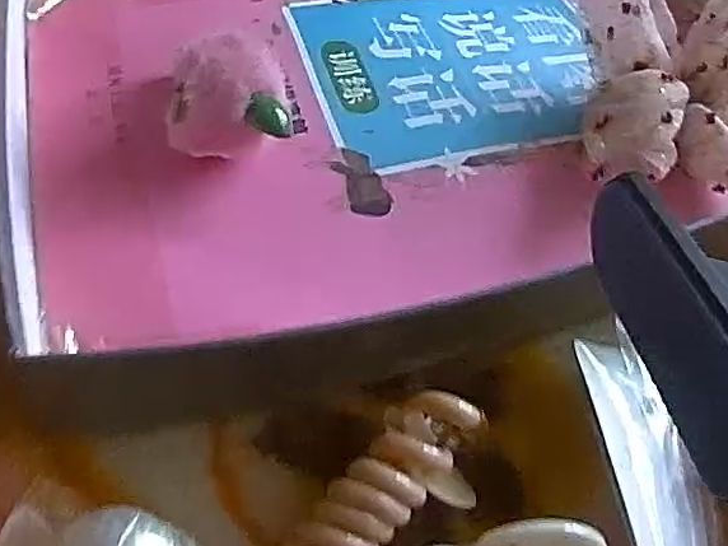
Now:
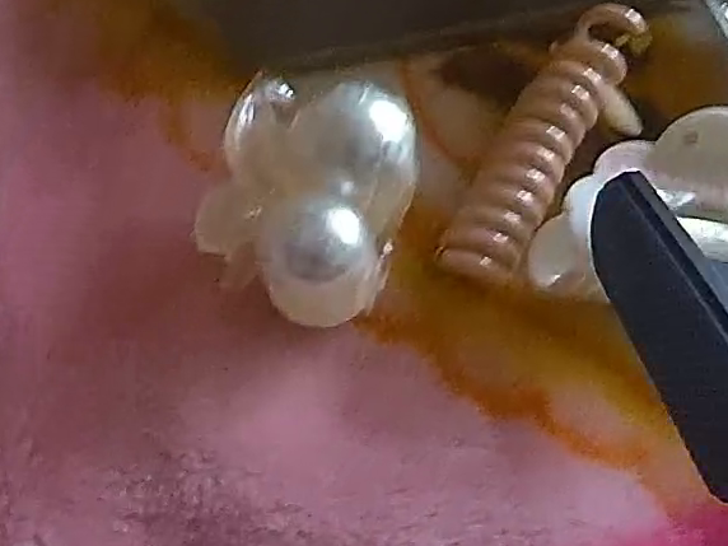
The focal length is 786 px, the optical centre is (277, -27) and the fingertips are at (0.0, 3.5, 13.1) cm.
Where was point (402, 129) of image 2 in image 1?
out of view
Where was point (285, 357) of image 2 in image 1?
out of view
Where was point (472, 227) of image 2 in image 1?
out of view
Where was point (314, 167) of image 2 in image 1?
out of view
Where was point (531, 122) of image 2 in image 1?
[330, 529]
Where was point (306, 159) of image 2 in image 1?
out of view
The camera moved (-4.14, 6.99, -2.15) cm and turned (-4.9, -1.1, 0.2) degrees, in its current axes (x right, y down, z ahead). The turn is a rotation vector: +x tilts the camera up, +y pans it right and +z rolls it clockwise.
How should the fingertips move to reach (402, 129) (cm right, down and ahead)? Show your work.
In image 1: out of view, so can't triangulate
Depth ≈ 14.3 cm
Right of the camera = (x − centre x) × depth / focal length = (402 − 277) × 14.3 / 786 = 2.3 cm
Down from the camera = (y − centre y) × depth / focal length = (129 − (-27)) × 14.3 / 786 = 2.8 cm
Offset = (right, down, depth) − fingertips = (2.3, 2.8, 14.3) − (0.0, 3.5, 13.1) = (2.3, -0.7, 1.2) cm
Between the fingers? maybe
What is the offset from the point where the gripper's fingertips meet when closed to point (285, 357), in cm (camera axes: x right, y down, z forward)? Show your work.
In image 1: out of view, so can't triangulate
Depth ≈ 13.6 cm
Right of the camera ≈ 0.2 cm
Down from the camera ≈ 7.3 cm
Offset = (right, down, depth) − fingertips = (0.2, 7.3, 13.6) − (0.0, 3.5, 13.1) = (0.2, 3.8, 0.5) cm
Between the fingers? no
